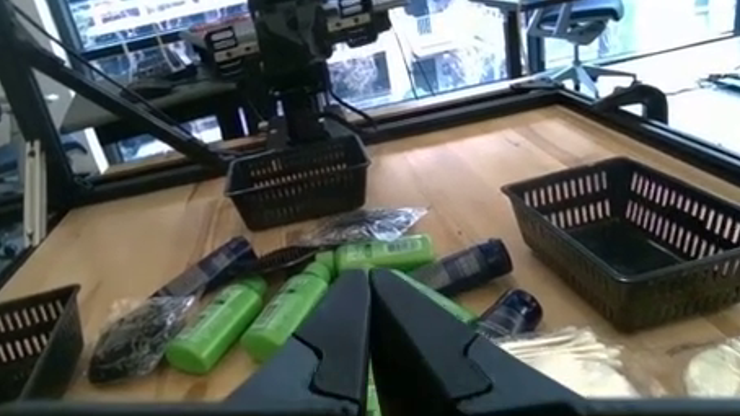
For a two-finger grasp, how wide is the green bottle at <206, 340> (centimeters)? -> I'd say 3.4 centimeters.
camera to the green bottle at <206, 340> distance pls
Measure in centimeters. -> About 37.2 centimeters.
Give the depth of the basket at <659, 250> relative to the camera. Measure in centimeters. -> Somewhere near 39.9 centimeters.
